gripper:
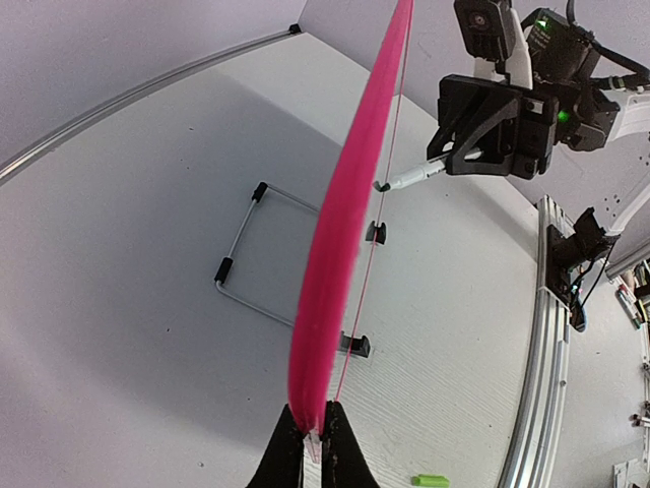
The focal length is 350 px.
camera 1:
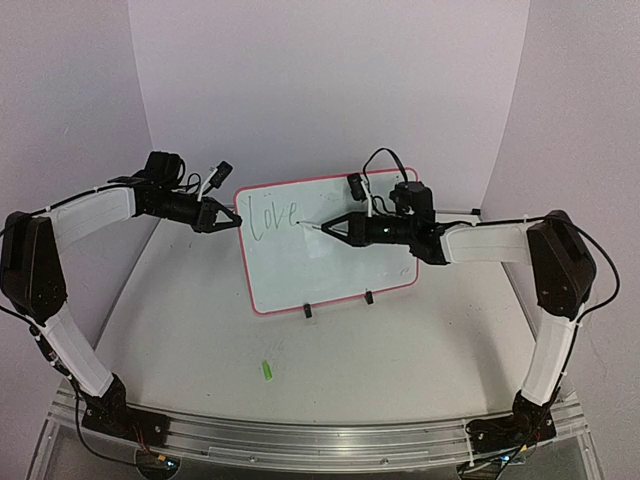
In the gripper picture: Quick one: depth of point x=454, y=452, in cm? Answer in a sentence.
Relative to the camera, point x=454, y=452 sits at a depth of 33.1 centimetres.
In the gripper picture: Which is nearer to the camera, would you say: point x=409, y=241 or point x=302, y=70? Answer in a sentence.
Out of point x=409, y=241 and point x=302, y=70, closest to the camera is point x=409, y=241.
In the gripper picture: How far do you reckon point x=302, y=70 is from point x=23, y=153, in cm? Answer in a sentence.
The direct distance between point x=302, y=70 and point x=23, y=153 works out to 51.2 centimetres.
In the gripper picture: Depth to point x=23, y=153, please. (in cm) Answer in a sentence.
The estimated depth of point x=23, y=153 from the camera is 32.5 centimetres.
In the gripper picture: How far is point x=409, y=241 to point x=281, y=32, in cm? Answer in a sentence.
The real-world distance between point x=409, y=241 and point x=281, y=32 is approximately 59.1 centimetres.
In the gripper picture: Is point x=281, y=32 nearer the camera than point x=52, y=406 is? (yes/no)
no
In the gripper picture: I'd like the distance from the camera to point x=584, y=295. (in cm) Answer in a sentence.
Seen from the camera, point x=584, y=295 lies at a depth of 59.9 centimetres.
